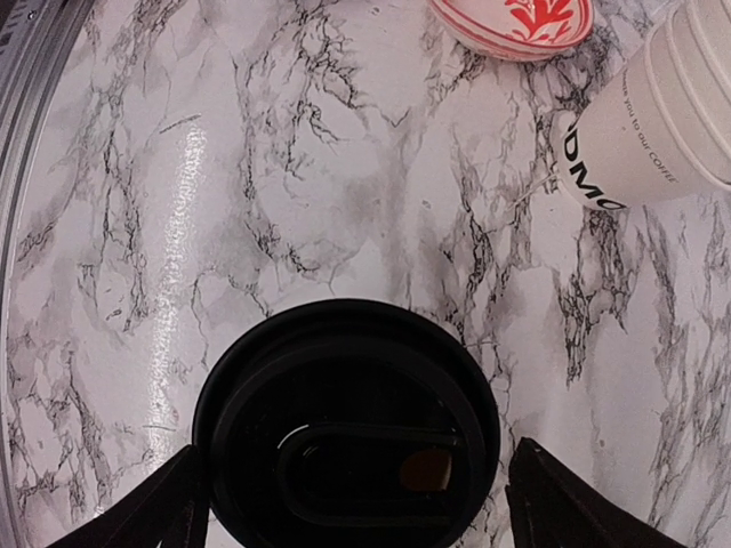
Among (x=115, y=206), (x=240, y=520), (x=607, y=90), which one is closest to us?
(x=240, y=520)

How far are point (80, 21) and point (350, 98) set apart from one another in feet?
0.805

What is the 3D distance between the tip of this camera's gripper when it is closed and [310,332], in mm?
39

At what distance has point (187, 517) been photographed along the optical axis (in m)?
0.079

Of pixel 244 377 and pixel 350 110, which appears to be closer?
pixel 244 377

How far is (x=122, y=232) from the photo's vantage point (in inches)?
8.28

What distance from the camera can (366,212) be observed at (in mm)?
218

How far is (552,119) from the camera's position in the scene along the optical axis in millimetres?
231

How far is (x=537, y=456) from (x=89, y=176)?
0.276 metres

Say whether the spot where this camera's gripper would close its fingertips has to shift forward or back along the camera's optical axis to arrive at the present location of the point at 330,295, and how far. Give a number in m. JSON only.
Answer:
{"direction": "forward", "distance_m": 0.120}

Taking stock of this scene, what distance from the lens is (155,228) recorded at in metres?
0.212

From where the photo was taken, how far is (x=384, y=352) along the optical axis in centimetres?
9.0

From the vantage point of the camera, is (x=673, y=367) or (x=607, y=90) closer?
(x=607, y=90)

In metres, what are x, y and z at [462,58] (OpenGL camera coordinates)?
(0.071, 0.142, -0.231)

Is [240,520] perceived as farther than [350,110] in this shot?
No

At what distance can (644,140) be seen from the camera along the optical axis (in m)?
0.139

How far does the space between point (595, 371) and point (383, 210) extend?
6.74 inches

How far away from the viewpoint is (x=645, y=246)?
227mm

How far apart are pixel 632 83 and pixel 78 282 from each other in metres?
0.323

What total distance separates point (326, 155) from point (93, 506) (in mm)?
279

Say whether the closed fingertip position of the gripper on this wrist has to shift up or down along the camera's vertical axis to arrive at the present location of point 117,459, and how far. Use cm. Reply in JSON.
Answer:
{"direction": "down", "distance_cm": 6.7}

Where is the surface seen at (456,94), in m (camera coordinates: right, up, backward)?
(0.064, 0.112, -0.228)

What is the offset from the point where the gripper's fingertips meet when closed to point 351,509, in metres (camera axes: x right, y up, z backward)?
(-0.002, -0.008, 0.008)

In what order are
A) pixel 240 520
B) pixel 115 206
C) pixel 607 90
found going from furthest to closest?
pixel 115 206
pixel 607 90
pixel 240 520

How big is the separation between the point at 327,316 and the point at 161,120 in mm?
197

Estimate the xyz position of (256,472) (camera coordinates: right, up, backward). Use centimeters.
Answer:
(-2.5, -5.0, -8.7)

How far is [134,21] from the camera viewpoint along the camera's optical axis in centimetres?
22.4
